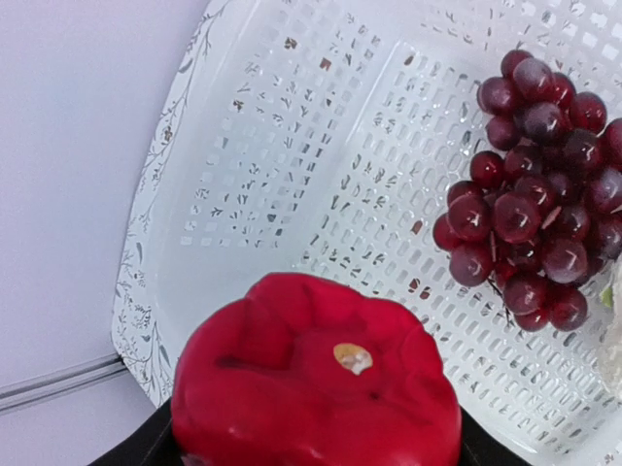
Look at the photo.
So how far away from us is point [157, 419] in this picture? 6.6 centimetres
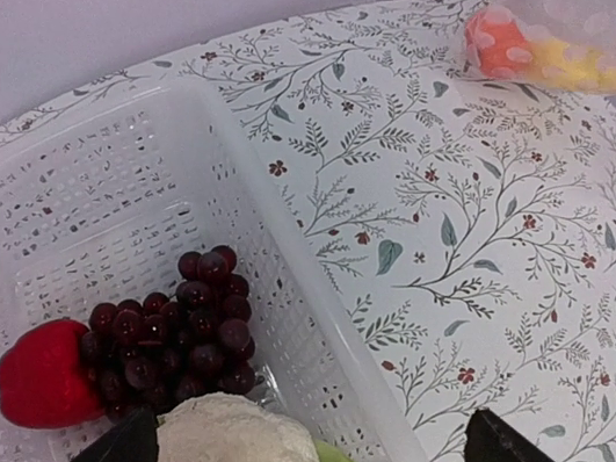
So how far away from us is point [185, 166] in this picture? 30.8 centimetres
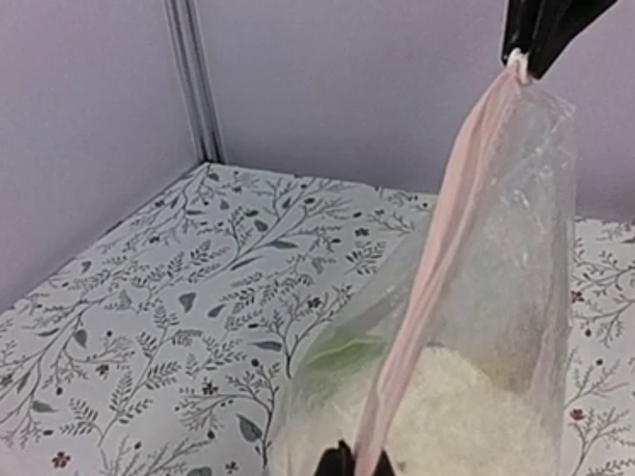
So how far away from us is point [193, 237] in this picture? 69.6 centimetres
